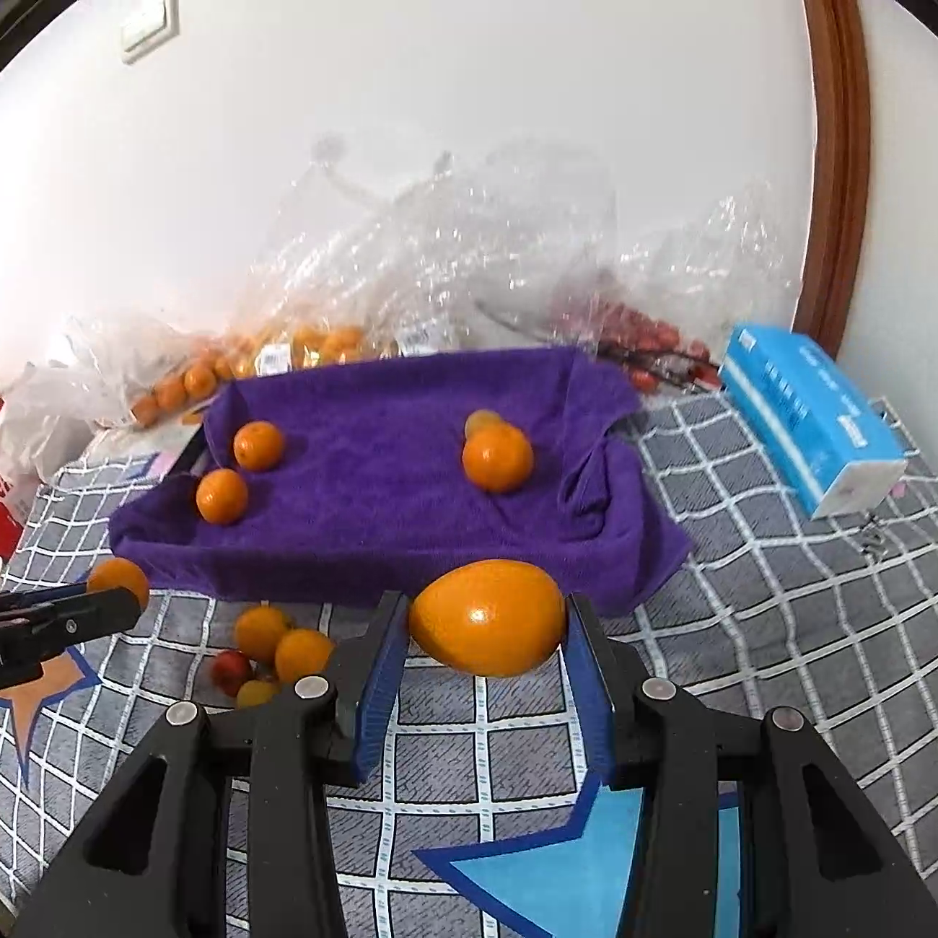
(1) In image coordinates, is the yellow fruit at (491, 617) located right or left of the blue tissue pack?
1. right
2. left
Solution: 2. left
(2) Imagine someone sliding the blue tissue pack over to the purple towel at (370, 506). Right or left, in the image?
1. left
2. right
Solution: 1. left
(3) Against the purple towel at (370, 506), is the yellow fruit at (491, 617) nearer to or farther from the camera? Choose closer or farther.
1. farther
2. closer
Solution: 2. closer
(4) Is the large orange at (498, 454) at a larger or smaller distance from the camera than the yellow fruit at (491, 617)? Choose farther or closer.
1. farther
2. closer
Solution: 1. farther
(5) left or right: which way does the blue tissue pack go to reach the large orange at (498, 454)?
1. right
2. left
Solution: 2. left
(6) Quick check: is the large orange at (498, 454) more than 3 centimeters wide?
1. No
2. Yes
Solution: 2. Yes
(7) To head to the blue tissue pack, should the yellow fruit at (491, 617) move down or up in the image?
1. down
2. up
Solution: 2. up
